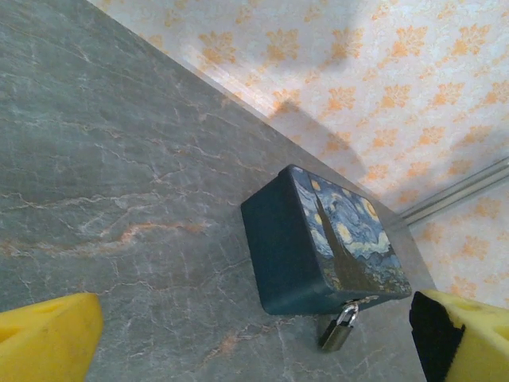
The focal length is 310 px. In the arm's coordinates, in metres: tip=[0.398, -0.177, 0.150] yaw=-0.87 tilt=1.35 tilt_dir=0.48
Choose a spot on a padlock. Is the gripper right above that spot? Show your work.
Padlock: pixel (331, 341)
Going straight down, the gripper lands: below the picture
Offset right in the picture ~ 0.210 m
Offset up in the picture ~ 0.074 m
Picture right, in the arm's axes = (cos(yaw), sin(yaw)) = (cos(-0.87), sin(-0.87)) = (0.645, -0.764)
Picture up, in the arm's axes = (-sin(yaw), cos(yaw)) = (0.764, 0.645)
Move = offset right * picture right + offset up * picture up = 0.210 * (0.645, -0.764) + 0.074 * (0.764, 0.645) = (0.192, -0.113) m
Target = tip + move = (0.398, -0.177) + (0.192, -0.113) = (0.590, -0.290) m
Length of the move = sqrt(0.192**2 + (-0.113)**2) = 0.223 m
Lined up (within 0.02 m)? 0.223 >= 0.02, so no
